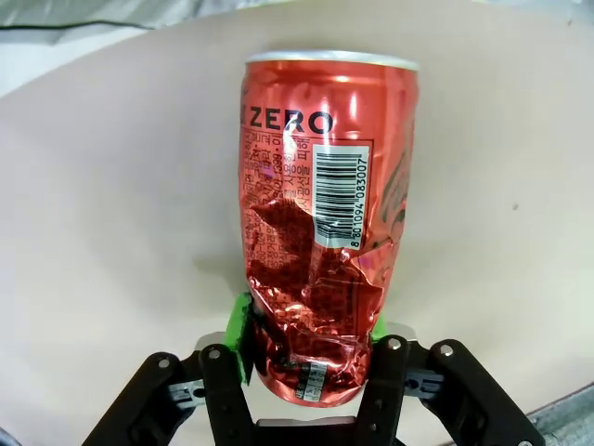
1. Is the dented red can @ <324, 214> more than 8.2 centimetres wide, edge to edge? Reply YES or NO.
NO
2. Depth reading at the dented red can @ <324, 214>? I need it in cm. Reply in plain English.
The camera sees the dented red can @ <324, 214> at a depth of 9.1 centimetres.
